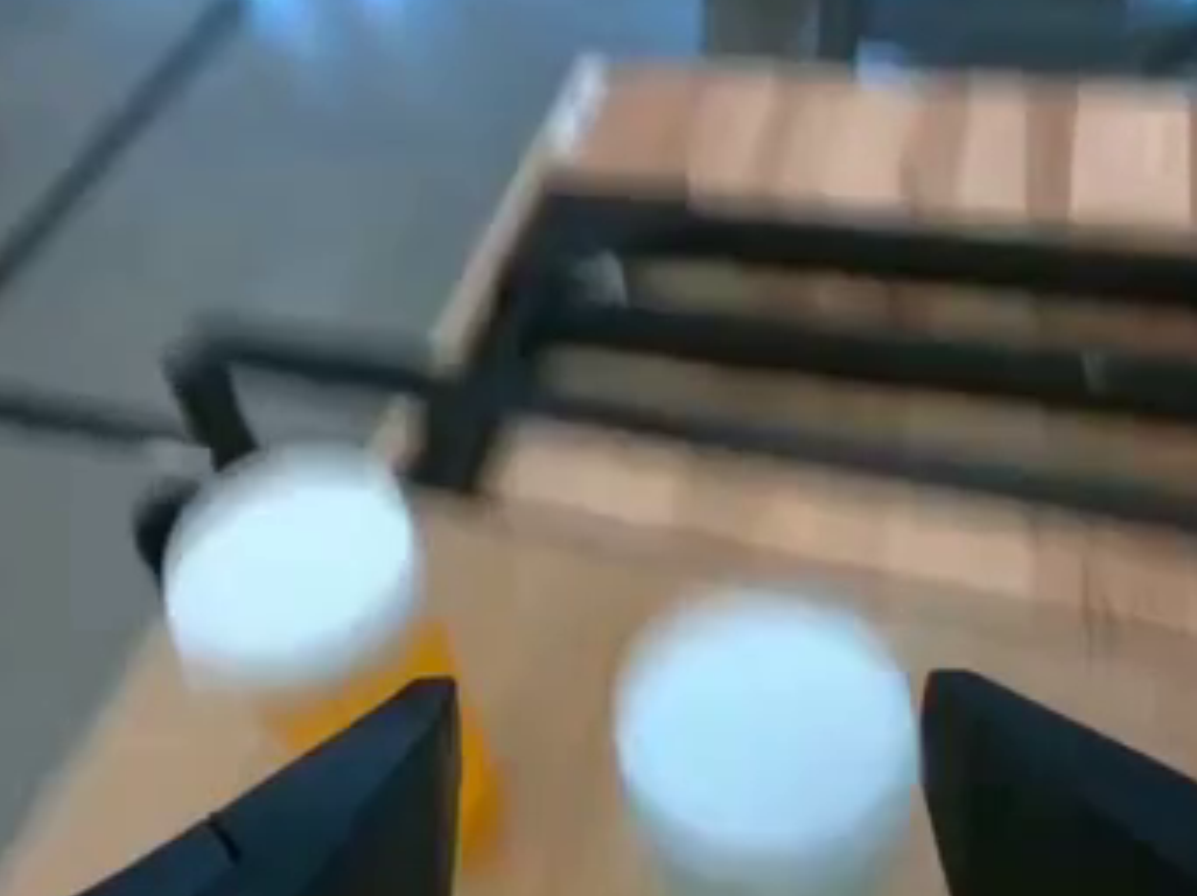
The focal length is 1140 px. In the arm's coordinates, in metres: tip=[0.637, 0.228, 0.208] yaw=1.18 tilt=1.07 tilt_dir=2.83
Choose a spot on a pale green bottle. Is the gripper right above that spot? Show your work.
Pale green bottle: pixel (761, 747)
Where the gripper would land: (690, 727)
Gap right in the image ≈ 0.007 m
Gap up in the image ≈ -0.008 m
Image right, in the arm's axes = (cos(yaw), sin(yaw)) = (cos(1.18), sin(1.18)) = (0.381, 0.925)
Image up, in the arm's axes = (-sin(yaw), cos(yaw)) = (-0.925, 0.381)
Move = gap right * image right + gap up * image up = 0.007 * (0.381, 0.925) + (-0.008) * (-0.925, 0.381) = (0.010, 0.003) m
Target = tip + move = (0.637, 0.228) + (0.010, 0.003) = (0.647, 0.231) m
Distance to move = sqrt(0.010^2 + 0.003^2) = 0.010 m
Lined up (within 0.02 m)? 0.010 < 0.02, so yes
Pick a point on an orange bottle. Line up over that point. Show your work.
Orange bottle: pixel (299, 575)
Where the gripper would land: (690, 727)
Gap right in the image ≈ -0.036 m
Gap up in the image ≈ 0.012 m
Image right, in the arm's axes = (cos(yaw), sin(yaw)) = (cos(1.18), sin(1.18)) = (0.381, 0.925)
Image up, in the arm's axes = (-sin(yaw), cos(yaw)) = (-0.925, 0.381)
Move = gap right * image right + gap up * image up = -0.036 * (0.381, 0.925) + 0.012 * (-0.925, 0.381) = (-0.025, -0.029) m
Target = tip + move = (0.637, 0.228) + (-0.025, -0.029) = (0.612, 0.199) m
Distance to move = sqrt((-0.025)^2 + (-0.029)^2) = 0.038 m
Lined up to begin with (within 0.02 m)? 0.038 >= 0.02, so no
